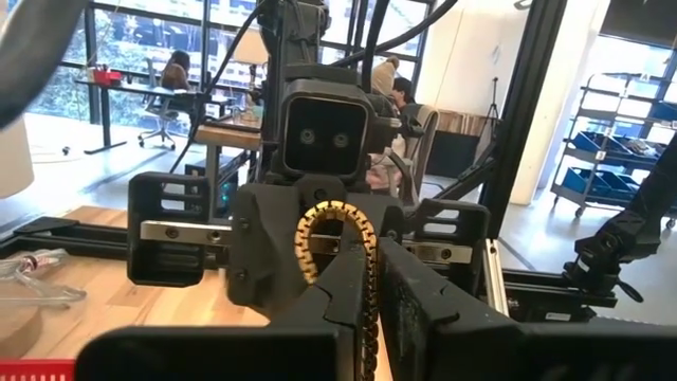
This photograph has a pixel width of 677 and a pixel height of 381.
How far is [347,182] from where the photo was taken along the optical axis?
0.643 ft

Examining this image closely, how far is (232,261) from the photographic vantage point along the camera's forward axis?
156mm

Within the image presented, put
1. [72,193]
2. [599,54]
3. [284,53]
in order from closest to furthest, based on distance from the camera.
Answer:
[284,53], [72,193], [599,54]

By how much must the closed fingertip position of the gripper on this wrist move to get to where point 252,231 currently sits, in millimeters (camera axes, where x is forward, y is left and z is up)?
(42, 49, 2)

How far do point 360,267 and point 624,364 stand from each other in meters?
0.05

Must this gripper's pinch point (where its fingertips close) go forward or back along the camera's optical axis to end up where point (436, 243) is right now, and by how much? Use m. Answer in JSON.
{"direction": "forward", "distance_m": 0.078}

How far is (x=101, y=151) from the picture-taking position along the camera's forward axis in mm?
3691

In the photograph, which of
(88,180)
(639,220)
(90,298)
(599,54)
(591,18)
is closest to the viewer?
(90,298)

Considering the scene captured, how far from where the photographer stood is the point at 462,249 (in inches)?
7.24

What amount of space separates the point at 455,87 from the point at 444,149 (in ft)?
2.46

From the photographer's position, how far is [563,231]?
11.130 feet

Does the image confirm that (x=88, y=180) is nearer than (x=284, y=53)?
No

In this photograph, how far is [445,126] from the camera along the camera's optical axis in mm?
3822

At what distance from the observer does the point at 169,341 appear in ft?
0.11

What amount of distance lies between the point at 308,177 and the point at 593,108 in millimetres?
4890

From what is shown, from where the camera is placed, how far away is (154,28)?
376.8cm

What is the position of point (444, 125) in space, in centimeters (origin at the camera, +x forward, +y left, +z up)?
(382.1, -116.2, 76.2)

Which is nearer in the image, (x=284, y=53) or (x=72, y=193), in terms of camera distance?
(x=284, y=53)

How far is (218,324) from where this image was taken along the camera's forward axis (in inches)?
17.68

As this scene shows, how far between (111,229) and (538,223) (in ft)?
12.50

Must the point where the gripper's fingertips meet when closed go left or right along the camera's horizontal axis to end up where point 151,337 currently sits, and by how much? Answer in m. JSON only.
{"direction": "left", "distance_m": 0.029}

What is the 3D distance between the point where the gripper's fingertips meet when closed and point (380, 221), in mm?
50

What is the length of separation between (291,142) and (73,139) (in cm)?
466.4

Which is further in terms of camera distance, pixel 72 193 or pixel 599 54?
pixel 599 54

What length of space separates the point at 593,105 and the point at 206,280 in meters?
4.80

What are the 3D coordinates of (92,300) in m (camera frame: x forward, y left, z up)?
(0.441, 0.323, -0.138)

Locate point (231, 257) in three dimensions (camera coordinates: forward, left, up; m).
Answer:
(0.157, 0.050, -0.029)
